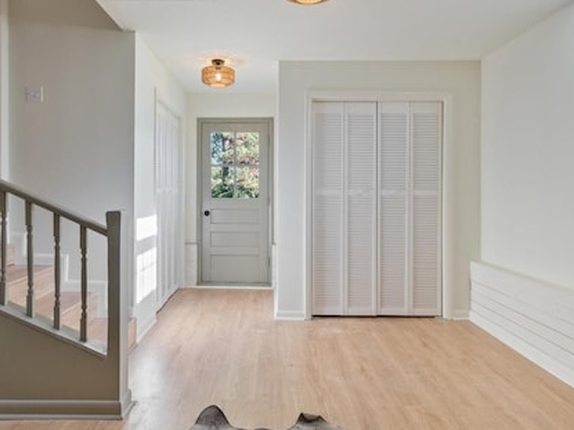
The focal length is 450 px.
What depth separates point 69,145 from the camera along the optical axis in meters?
3.45

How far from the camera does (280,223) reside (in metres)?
4.15

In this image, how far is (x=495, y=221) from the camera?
3.90m

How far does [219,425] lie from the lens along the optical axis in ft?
7.25

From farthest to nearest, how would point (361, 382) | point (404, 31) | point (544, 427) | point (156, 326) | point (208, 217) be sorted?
point (208, 217) → point (156, 326) → point (404, 31) → point (361, 382) → point (544, 427)

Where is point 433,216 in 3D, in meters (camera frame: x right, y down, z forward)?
(1.38, 0.01, 4.23)

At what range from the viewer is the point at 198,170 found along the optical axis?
5670 mm

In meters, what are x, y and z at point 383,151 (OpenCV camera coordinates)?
(0.91, -0.60, 4.21)

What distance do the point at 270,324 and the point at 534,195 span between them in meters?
2.38

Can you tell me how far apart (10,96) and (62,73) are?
1.44 ft

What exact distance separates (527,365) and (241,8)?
3.11m

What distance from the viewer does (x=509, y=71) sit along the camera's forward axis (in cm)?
361

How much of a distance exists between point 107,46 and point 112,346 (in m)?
2.31

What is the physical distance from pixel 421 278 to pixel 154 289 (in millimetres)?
2485

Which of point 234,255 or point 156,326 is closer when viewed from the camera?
point 156,326

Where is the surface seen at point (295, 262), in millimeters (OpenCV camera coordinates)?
(75, 434, 4191)

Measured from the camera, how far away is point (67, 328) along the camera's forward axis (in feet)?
7.87

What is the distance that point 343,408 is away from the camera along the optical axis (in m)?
2.45

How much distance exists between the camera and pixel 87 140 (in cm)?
345

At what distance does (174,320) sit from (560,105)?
11.6 ft

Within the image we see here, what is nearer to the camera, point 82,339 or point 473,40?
point 82,339

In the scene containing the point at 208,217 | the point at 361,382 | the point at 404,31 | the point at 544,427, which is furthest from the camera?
the point at 208,217

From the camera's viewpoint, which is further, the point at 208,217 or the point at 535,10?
the point at 208,217
